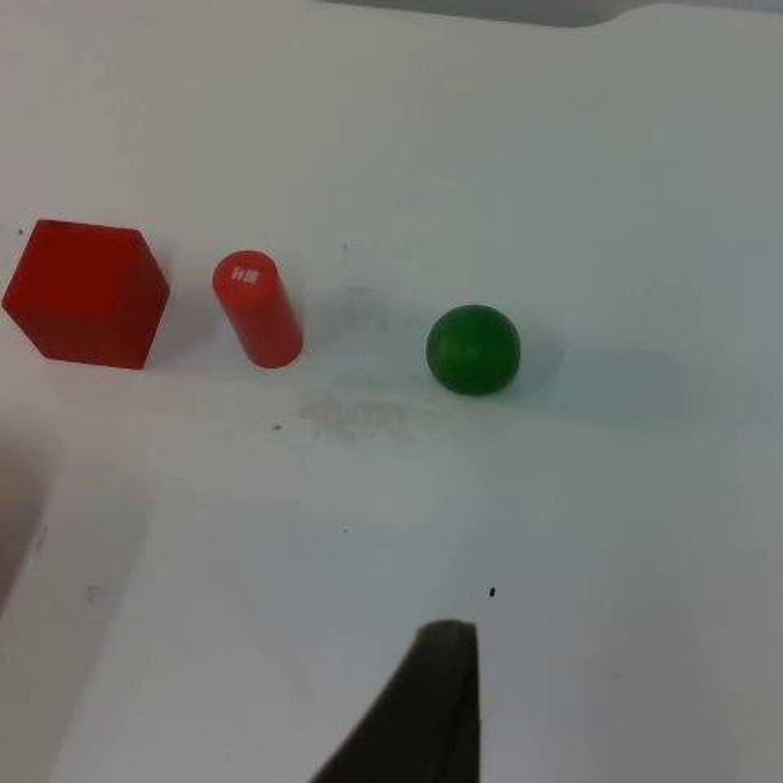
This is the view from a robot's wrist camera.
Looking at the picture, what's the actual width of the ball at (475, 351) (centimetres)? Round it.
About 4 cm across.
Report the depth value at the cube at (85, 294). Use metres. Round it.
The cube at (85, 294) sits about 0.45 m away.
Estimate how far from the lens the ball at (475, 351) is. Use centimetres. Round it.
The ball at (475, 351) sits about 45 cm away.
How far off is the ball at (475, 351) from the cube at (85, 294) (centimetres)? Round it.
About 18 cm.
